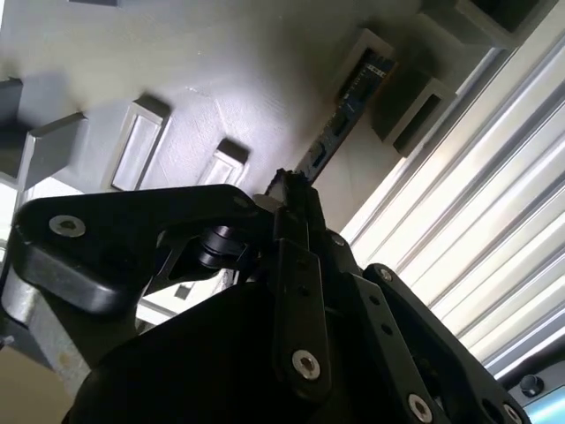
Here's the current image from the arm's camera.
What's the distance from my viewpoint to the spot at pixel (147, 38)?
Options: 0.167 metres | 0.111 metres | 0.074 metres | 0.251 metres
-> 0.167 metres
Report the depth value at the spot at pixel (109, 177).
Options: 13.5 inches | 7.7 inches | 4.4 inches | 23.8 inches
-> 7.7 inches
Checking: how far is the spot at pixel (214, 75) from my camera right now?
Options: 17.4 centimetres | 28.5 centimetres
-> 17.4 centimetres
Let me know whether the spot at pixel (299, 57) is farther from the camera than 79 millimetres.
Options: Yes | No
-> Yes
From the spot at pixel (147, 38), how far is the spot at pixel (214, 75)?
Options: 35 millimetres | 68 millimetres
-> 35 millimetres
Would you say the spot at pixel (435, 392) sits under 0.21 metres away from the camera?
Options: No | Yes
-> Yes
